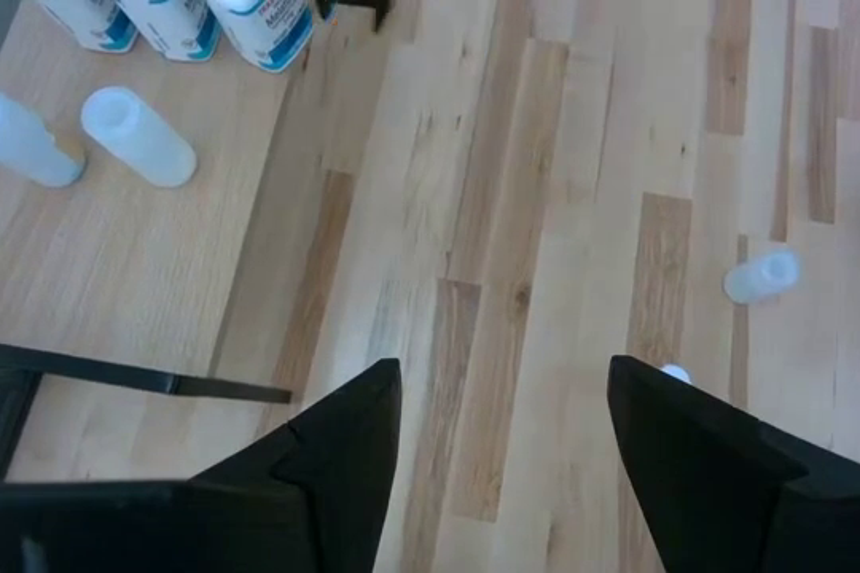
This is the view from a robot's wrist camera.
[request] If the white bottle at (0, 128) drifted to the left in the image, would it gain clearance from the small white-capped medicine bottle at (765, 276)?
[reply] yes
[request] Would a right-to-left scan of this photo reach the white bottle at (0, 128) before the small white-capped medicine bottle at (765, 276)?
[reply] no
